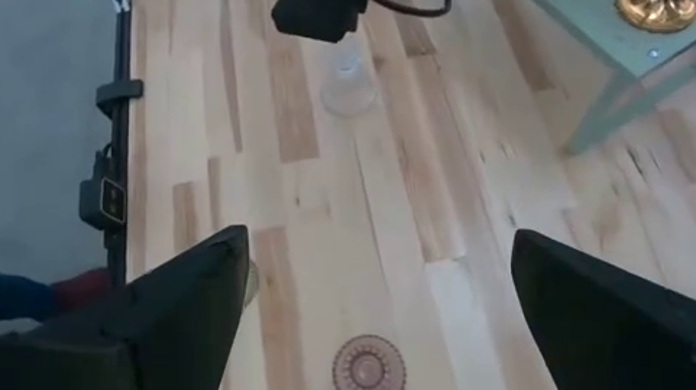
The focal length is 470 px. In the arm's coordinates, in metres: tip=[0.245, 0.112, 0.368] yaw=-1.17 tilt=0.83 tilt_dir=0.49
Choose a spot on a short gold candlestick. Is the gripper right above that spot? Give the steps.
Short gold candlestick: pixel (657, 3)
Where the gripper would land: (387, 366)
Offset right in the picture ≈ 0.246 m
Offset up in the picture ≈ 0.277 m
Picture right, in the arm's axes = (cos(yaw), sin(yaw)) = (cos(-1.17), sin(-1.17)) = (0.390, -0.921)
Picture up, in the arm's axes = (-sin(yaw), cos(yaw)) = (0.921, 0.390)
Move = offset right × picture right + offset up × picture up = 0.246 × (0.390, -0.921) + 0.277 × (0.921, 0.390) = (0.351, -0.119) m
New position = tip + move = (0.245, 0.112) + (0.351, -0.119) = (0.596, -0.007) m
Distance to move = √(0.351² + (-0.119)²) = 0.371 m
Lined up (within 0.02 m)? 0.371 ≥ 0.02, so no
